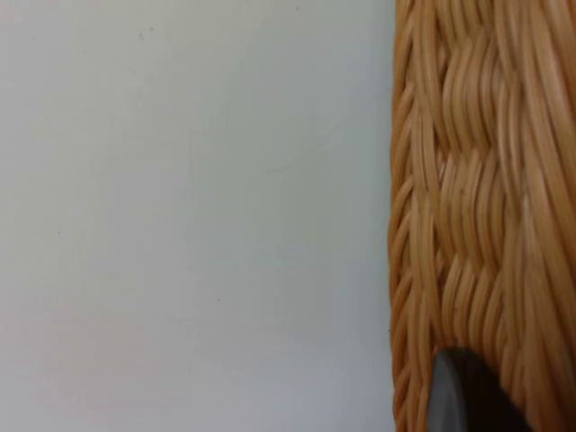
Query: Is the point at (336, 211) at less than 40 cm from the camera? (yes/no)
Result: yes
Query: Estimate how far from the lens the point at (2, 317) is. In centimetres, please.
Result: Looks like 20.4 cm.
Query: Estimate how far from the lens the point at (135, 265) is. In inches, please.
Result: Roughly 8.9 in.
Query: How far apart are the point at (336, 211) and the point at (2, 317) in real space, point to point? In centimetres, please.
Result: The distance is about 15.1 cm.
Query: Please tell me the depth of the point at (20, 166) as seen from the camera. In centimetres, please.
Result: It's 20.7 cm away.
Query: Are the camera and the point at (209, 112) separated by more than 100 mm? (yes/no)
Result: yes
